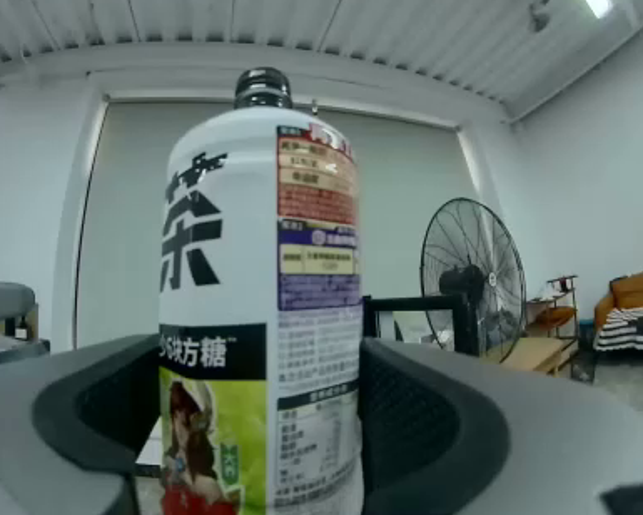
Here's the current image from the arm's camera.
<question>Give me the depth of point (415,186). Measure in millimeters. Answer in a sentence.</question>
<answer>The camera sees point (415,186) at a depth of 2273 millimeters.</answer>
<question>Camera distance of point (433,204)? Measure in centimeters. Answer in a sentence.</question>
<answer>Relative to the camera, point (433,204) sits at a depth of 232.7 centimeters.</answer>
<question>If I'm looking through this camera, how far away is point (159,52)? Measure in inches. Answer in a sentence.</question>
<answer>The camera sees point (159,52) at a depth of 49.3 inches.</answer>
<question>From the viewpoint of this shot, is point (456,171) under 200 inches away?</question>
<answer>Yes</answer>
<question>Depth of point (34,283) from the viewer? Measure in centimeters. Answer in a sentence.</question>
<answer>Point (34,283) lies at roughly 90.2 centimeters from the camera.</answer>
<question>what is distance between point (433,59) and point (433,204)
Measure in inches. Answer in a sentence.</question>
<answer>The distance from point (433,59) to point (433,204) is 54.6 inches.</answer>
